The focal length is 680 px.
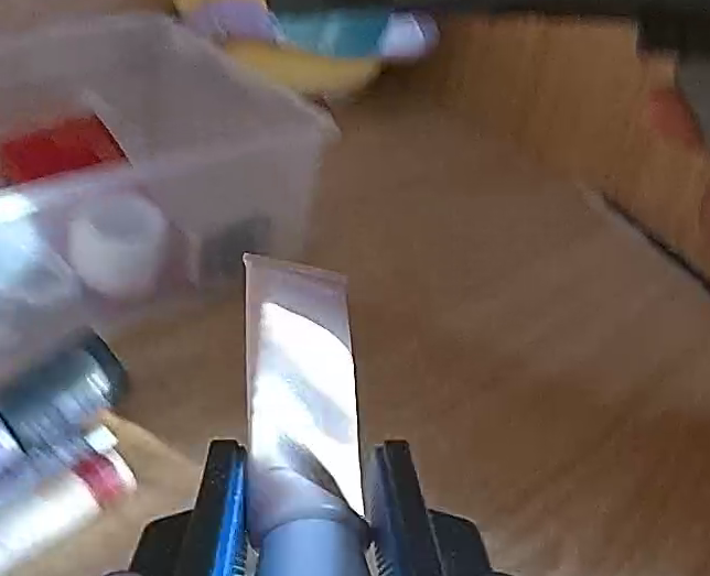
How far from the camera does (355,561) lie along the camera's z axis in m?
0.10

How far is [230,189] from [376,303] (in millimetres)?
85

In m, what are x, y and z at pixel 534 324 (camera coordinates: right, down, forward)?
(0.080, 0.016, 0.294)

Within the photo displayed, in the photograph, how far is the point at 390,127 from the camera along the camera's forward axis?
42.9 centimetres

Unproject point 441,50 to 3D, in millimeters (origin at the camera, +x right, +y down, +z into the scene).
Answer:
(63, -168, 458)

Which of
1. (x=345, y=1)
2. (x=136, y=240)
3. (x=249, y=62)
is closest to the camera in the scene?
(x=345, y=1)

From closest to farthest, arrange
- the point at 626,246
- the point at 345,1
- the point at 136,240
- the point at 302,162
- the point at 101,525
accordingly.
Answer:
the point at 345,1 < the point at 101,525 < the point at 136,240 < the point at 302,162 < the point at 626,246

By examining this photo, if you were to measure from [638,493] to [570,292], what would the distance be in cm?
11.8

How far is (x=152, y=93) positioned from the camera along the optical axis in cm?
35.8

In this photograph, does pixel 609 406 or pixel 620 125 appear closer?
pixel 609 406

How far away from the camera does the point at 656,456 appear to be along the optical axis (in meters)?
0.24

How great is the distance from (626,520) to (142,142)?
12.22 inches

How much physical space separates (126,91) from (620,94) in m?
0.28

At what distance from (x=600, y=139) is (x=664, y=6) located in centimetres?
31.1

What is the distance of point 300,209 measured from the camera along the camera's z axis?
27.0 cm

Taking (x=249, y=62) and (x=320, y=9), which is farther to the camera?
(x=249, y=62)

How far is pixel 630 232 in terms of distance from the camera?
0.37 metres

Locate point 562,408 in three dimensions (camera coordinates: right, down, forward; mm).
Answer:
(82, 47, 256)

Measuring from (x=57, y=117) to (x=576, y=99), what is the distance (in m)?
0.30

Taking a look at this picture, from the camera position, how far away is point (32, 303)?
0.21 meters

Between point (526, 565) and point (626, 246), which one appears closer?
point (526, 565)

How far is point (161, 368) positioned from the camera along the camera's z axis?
24.1 cm

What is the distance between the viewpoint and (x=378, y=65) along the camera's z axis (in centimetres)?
41.5
